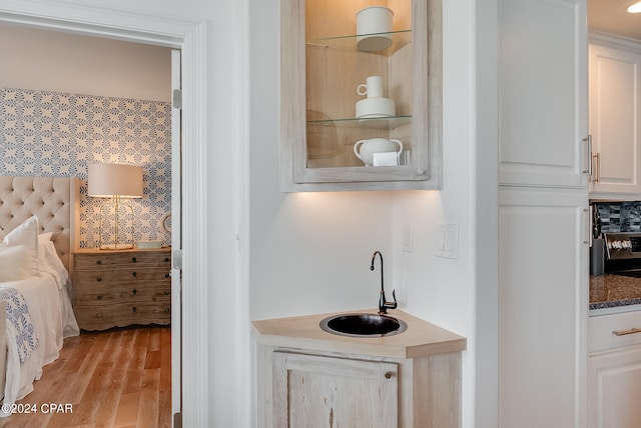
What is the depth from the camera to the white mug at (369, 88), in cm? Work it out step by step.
Edges: (356, 87), (383, 87)
Real span parallel to the image plane ≈ 10.3 cm
Span in the image = 383 - 356 = 27 px
Focal length ≈ 390 px
Depth = focal length · real span / span in the image = 390 · 10.3 / 27 = 148.8 cm
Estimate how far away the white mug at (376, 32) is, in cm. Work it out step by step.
Edges: (374, 5), (374, 52)
Real span parallel to the image plane ≈ 18.2 cm
Span in the image = 52 - 5 = 47 px
Depth = focal length · real span / span in the image = 390 · 18.2 / 47 = 151.0 cm
